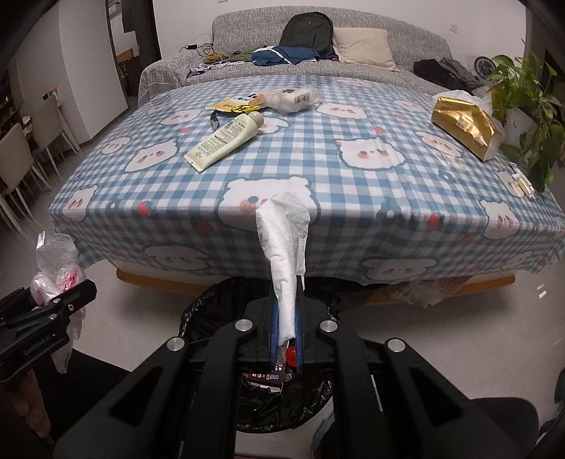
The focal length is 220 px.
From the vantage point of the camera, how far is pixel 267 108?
1.218 feet

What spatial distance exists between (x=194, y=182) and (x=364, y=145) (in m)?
0.237

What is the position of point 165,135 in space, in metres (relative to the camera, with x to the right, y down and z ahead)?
(-0.233, -0.180, 0.338)

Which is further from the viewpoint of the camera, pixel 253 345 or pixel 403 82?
pixel 403 82

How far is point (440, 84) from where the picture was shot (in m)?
0.966

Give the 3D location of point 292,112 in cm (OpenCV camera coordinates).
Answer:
(0.8, -20.7, 34.5)

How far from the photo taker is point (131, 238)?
26.7 centimetres

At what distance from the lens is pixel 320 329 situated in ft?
0.238

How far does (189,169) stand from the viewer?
25.8cm

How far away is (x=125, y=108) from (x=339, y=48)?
9.332 ft

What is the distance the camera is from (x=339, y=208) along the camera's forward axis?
0.210 m

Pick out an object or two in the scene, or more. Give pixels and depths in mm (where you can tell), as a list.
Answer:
- bin (212,318): 387 mm
- yellow wrapper (230,105): 368 mm
- white plastic bag (286,247): 114 mm
- grey sofa (406,46)
- potted plant (526,95)
- cream tube (226,138): 274 mm

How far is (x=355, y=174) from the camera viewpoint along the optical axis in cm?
24.1

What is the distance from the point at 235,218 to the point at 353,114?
1.002 ft

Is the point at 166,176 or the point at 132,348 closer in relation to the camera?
the point at 166,176

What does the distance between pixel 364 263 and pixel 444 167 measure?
197 millimetres

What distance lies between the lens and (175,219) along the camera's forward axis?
22.6 centimetres

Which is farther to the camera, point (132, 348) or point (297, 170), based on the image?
point (132, 348)
